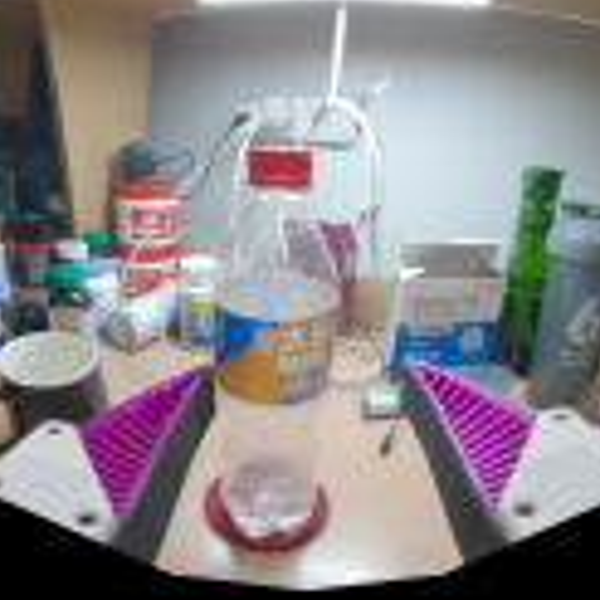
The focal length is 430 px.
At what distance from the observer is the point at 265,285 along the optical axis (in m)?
0.154

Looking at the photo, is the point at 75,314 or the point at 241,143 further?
the point at 241,143

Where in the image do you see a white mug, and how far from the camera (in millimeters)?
(46, 392), 250 millimeters

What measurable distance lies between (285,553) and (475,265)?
35.5 centimetres

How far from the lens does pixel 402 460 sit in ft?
1.156

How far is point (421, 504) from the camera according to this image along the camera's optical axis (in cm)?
29.9

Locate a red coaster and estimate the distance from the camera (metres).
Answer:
[265,543], 0.254 metres

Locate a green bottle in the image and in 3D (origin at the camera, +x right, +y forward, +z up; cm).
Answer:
[534, 256], at (27.3, 44.4, 3.9)

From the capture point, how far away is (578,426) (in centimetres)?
8.8

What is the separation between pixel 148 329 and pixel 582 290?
48.5 centimetres

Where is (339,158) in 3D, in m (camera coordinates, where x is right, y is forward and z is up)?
(0.063, 0.657, 0.226)

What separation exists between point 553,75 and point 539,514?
2.372 ft

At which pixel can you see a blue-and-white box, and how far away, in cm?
(456, 295), 45.2 cm

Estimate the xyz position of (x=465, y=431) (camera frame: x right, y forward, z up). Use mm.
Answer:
(46, 111, -39)

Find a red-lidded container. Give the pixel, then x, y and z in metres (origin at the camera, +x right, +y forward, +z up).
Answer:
[148, 212], at (-0.219, 0.579, 0.119)

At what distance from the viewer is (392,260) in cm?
71.7

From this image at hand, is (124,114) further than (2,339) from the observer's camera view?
Yes

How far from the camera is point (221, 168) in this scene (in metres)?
0.700

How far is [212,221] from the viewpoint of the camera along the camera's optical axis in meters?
0.735

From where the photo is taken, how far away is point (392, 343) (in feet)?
1.587

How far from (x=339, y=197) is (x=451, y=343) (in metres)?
0.318

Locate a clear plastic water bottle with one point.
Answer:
(275, 319)

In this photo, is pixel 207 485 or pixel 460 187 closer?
pixel 207 485
